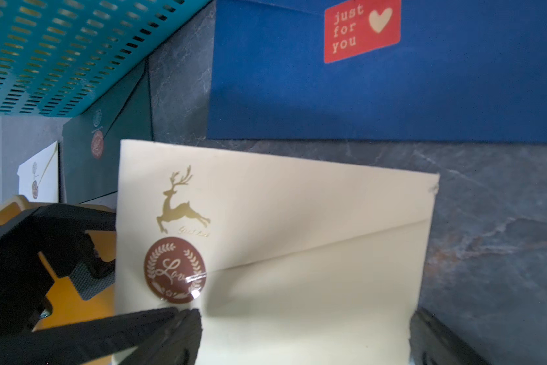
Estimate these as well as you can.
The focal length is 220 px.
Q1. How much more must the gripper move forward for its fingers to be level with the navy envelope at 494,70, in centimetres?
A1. 3.3 cm forward.

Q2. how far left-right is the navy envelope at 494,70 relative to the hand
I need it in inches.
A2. My estimate is 2.8 in to the right.

